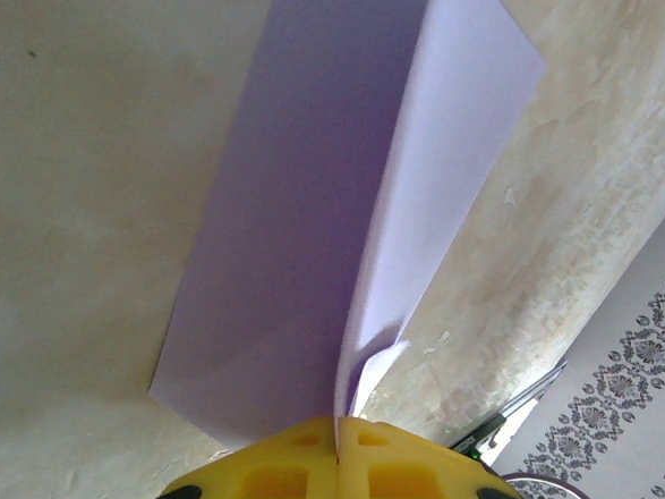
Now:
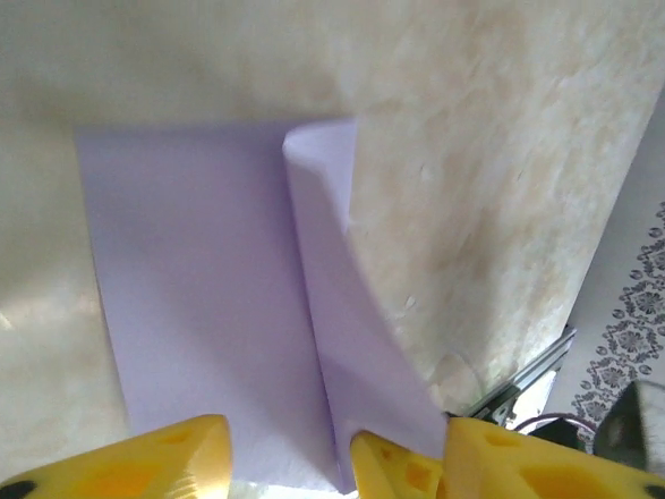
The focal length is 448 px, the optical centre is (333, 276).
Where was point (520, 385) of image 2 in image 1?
[506, 412]
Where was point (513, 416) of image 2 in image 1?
[493, 445]
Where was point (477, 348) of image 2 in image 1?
[485, 381]
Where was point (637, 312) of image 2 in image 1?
[634, 359]
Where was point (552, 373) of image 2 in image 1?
[534, 401]
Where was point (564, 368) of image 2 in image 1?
[546, 399]
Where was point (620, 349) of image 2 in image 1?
[607, 393]
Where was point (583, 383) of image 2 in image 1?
[562, 418]
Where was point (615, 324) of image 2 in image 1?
[608, 367]
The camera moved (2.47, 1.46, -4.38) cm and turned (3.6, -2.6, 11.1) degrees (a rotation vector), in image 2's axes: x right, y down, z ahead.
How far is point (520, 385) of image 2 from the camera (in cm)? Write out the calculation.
Match in image 1: (506, 412)
Lens distortion: small
Without the rotation = (506, 412) rotated by (-3.6, 2.6, -11.1) degrees = (560, 407)
Parallax in x = 560 − 520 = 40 px
Pixels from centre = 560 − 333 = 227 px
Depth = (focal length × move right − pixels from centre × move ahead) ÷ parallax = (448 × 2.47 − 227 × (-4.38)) ÷ 40 = (1106.56 − (-994.26)) ÷ 40 = 2100.82 ÷ 40 = 52.5 cm
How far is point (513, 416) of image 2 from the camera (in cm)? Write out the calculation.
Match in image 1: (493, 445)
Lens distortion: small
Without the rotation = (493, 445) rotated by (-3.6, 2.6, -11.1) degrees = (554, 444)
Parallax in x = 554 − 513 = 41 px
Pixels from centre = 554 − 333 = 221 px
Depth = (focal length × move right − pixels from centre × move ahead) ÷ parallax = (448 × 2.47 − 221 × (-4.38)) ÷ 41 = (1106.56 − (-967.98)) ÷ 41 = 2074.54 ÷ 41 = 50.6 cm
